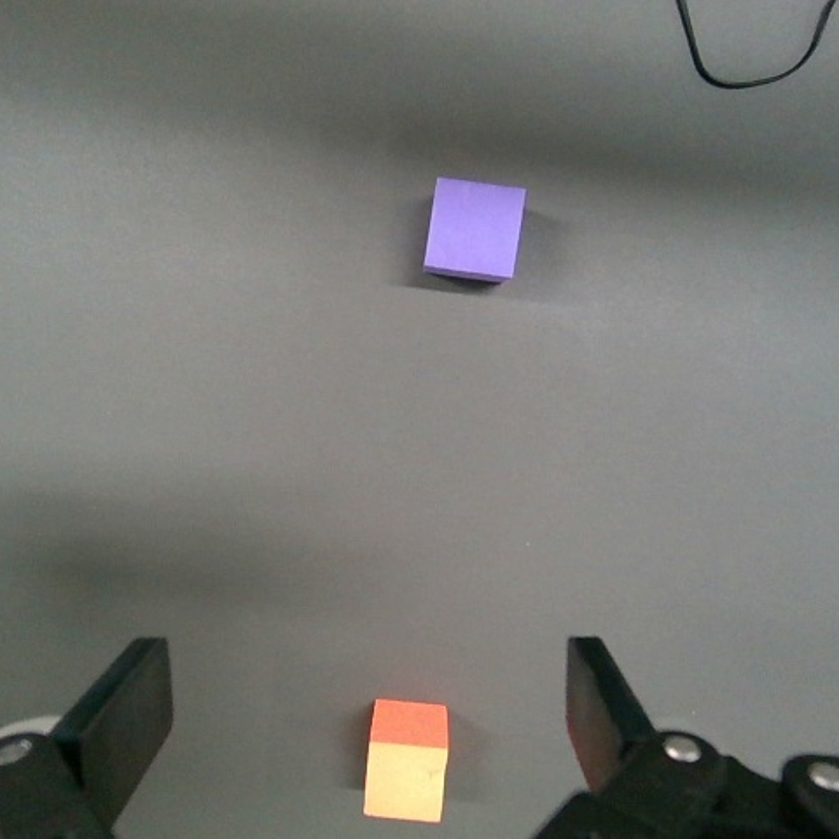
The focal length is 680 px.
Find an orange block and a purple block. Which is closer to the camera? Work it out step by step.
Orange block: at (408, 743), depth ≈ 51.2 cm
Purple block: at (478, 217), depth ≈ 45.3 cm
Compare the depths: 45.3 < 51.2
Answer: purple block
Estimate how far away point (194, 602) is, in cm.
56.5
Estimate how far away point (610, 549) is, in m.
0.544
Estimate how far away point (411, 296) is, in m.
0.523
